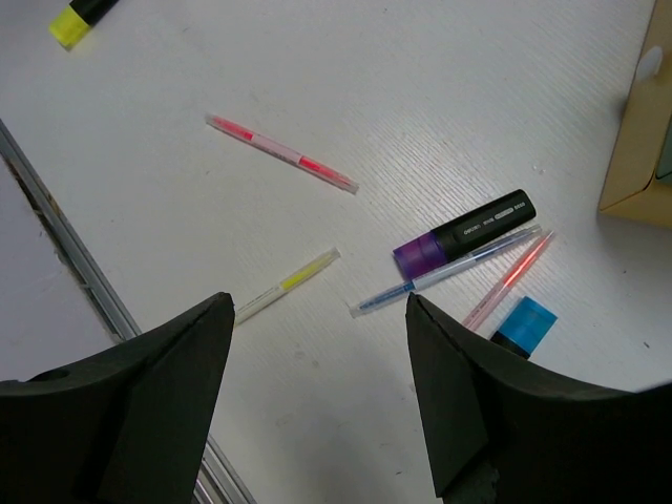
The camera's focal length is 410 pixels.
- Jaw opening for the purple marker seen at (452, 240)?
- roughly 2.6 centimetres
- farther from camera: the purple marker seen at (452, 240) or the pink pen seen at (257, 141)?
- The pink pen.
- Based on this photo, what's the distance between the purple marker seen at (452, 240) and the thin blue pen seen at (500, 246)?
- Around 3.7 centimetres, point to point.
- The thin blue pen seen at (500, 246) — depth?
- 30.2 centimetres from the camera.
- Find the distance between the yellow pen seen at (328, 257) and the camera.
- Roughly 33.1 centimetres.
